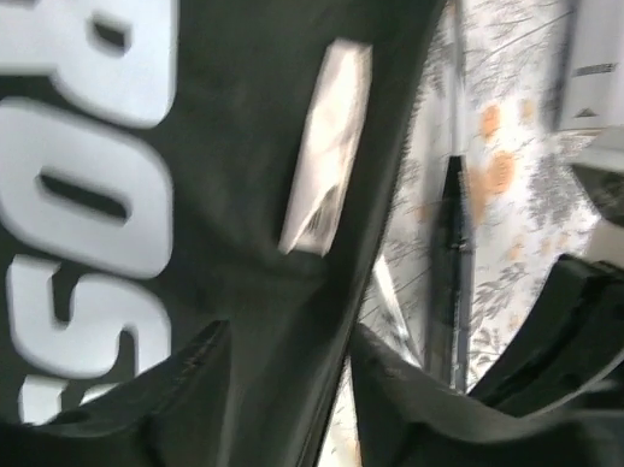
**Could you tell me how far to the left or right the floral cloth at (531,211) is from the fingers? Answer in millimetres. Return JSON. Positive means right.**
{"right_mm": 186}

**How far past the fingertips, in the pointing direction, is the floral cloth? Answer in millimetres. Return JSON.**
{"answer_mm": 192}

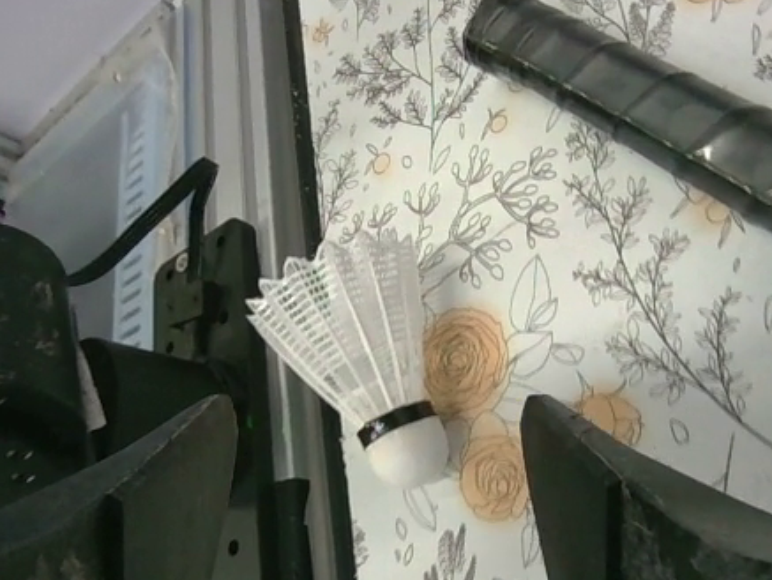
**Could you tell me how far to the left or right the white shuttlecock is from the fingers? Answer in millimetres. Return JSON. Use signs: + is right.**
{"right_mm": -10}

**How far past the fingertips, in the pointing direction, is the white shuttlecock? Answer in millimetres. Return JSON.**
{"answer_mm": 59}

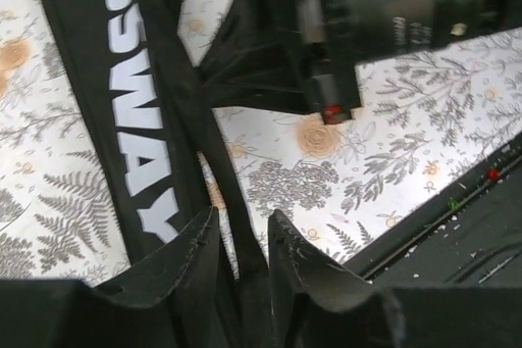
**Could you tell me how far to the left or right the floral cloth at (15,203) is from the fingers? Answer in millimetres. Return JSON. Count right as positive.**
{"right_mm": -214}

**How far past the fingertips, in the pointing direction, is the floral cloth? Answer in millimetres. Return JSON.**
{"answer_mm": 128}

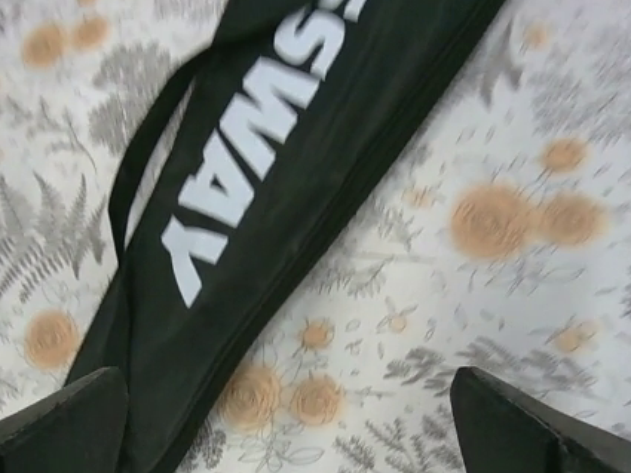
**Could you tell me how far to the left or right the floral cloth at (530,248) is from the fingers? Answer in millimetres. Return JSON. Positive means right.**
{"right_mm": 134}

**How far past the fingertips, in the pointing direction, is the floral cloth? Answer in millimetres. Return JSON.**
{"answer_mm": 150}

